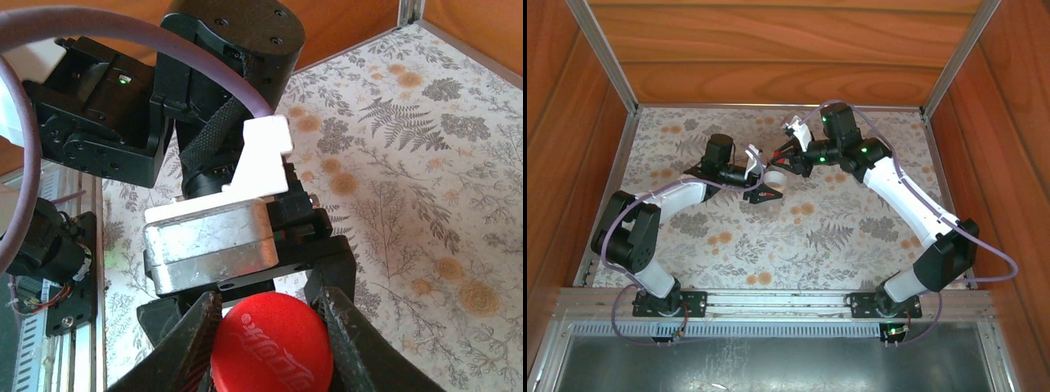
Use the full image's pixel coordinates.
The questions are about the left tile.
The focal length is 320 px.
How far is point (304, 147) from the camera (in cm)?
53.1
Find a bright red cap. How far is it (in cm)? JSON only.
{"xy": [271, 347], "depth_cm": 7.3}
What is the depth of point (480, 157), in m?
0.439
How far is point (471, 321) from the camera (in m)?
0.331
